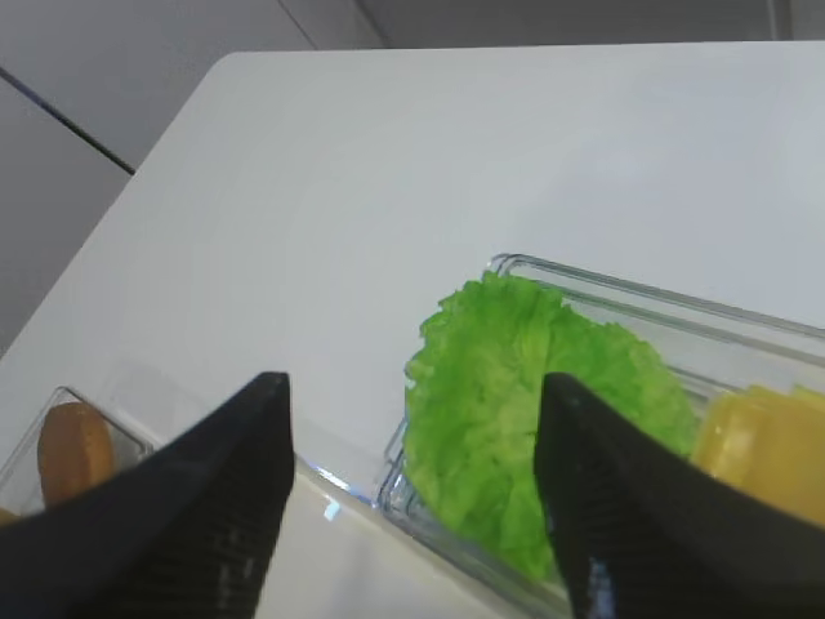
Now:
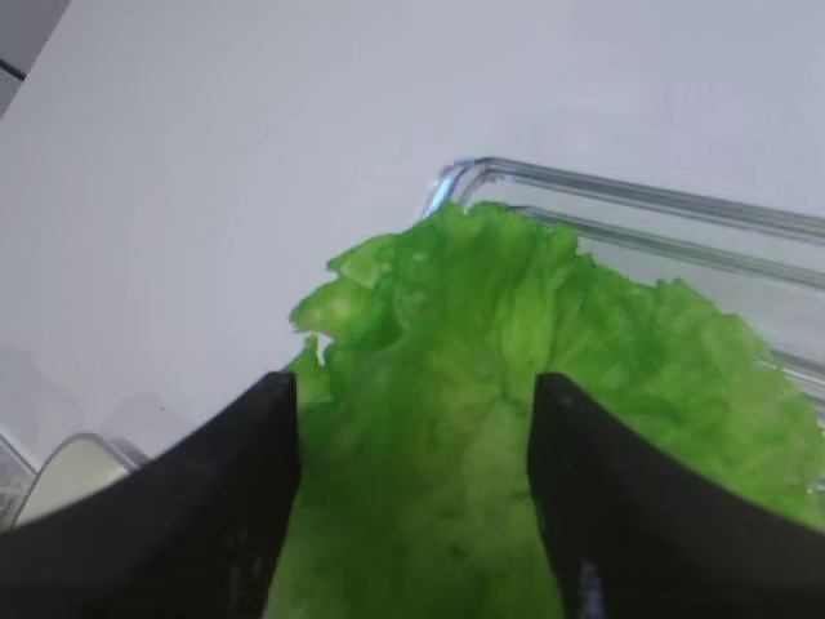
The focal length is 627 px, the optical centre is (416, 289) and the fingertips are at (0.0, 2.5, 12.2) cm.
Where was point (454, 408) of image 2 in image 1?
[492, 379]
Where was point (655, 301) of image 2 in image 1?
[604, 333]
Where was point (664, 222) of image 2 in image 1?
[610, 292]
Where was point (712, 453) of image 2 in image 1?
[633, 409]
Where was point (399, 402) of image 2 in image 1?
[461, 371]
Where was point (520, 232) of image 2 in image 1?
[529, 289]
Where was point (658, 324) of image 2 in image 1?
[606, 345]
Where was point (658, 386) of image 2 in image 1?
[605, 376]
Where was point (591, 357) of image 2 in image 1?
[569, 360]
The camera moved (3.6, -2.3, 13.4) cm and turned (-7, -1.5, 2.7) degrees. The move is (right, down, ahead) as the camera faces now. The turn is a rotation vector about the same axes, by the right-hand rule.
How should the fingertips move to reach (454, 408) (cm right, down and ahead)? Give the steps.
Match in image 1: (492, 379)
Lens distortion: small
Corrected for the turn = (492, 379) rotated by (7, 1.5, -2.7) degrees = (510, 298)
Shift in y = 298 - 408 = -110 px
Pixels from centre = 298 - 289 = 9 px
Depth = (focal length * move down - pixels from centre * move ahead) / shift = (627 * (-2.3) - 9 * 13.4) / (-110) = (-1442.1 - 120.6) / (-110) = -1562.7 / (-110) = 14.2 cm
Right of the camera = (x - centre x) * depth / focal length = (454 - 416) * 14.2 / 627 = 0.9 cm
Down from the camera = (y - centre y) * depth / focal length = (408 - 289) * 14.2 / 627 = 2.7 cm
Offset = (right, down, depth) - fingertips = (0.9, 2.7, 14.2) - (0.0, 2.5, 12.2) = (0.9, 0.2, 2.0) cm
Between the fingers? no
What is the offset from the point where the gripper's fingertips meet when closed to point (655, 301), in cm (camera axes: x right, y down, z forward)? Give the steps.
Match in image 1: (604, 333)
Lens distortion: small
Corrected for the turn = (604, 333) rotated by (7, 1.5, -2.7) degrees = (622, 247)
Shift in y = 247 - 301 = -54 px
Pixels from centre = 247 - 289 = -42 px
Depth = (focal length * move down - pixels from centre * move ahead) / shift = (627 * (-2.3) - (-42) * 13.4) / (-54) = (-1442.1 - (-562.8)) / (-54) = -879.3 / (-54) = 16.3 cm
Right of the camera = (x - centre x) * depth / focal length = (655 - 416) * 16.3 / 627 = 6.2 cm
Down from the camera = (y - centre y) * depth / focal length = (301 - 289) * 16.3 / 627 = 0.3 cm
Offset = (right, down, depth) - fingertips = (6.2, 0.3, 16.3) - (0.0, 2.5, 12.2) = (6.2, -2.2, 4.1) cm
Between the fingers? no
